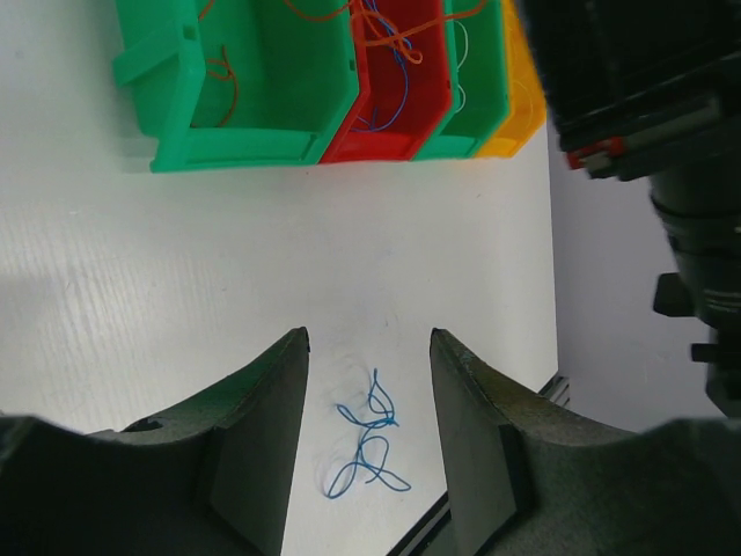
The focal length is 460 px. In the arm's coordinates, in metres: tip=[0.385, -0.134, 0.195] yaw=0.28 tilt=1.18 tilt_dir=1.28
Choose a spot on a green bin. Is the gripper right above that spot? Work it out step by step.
Green bin: at (292, 63)
Where the gripper would land: (123, 317)
Offset right in the image ≈ 0.093 m
Offset up in the image ≈ 0.170 m
Image right, in the arm's axes = (cos(yaw), sin(yaw)) = (cos(0.28), sin(0.28)) = (0.961, 0.276)
Image up, in the arm's axes = (-sin(yaw), cos(yaw)) = (-0.276, 0.961)
Move = offset right * image right + offset up * image up = 0.093 * (0.961, 0.276) + 0.170 * (-0.276, 0.961) = (0.042, 0.189) m
New position = tip + move = (0.385, -0.134) + (0.042, 0.189) = (0.427, 0.055) m
Distance to move = sqrt(0.042^2 + 0.189^2) = 0.194 m
Lined up (within 0.02 m)? 0.194 >= 0.02, so no
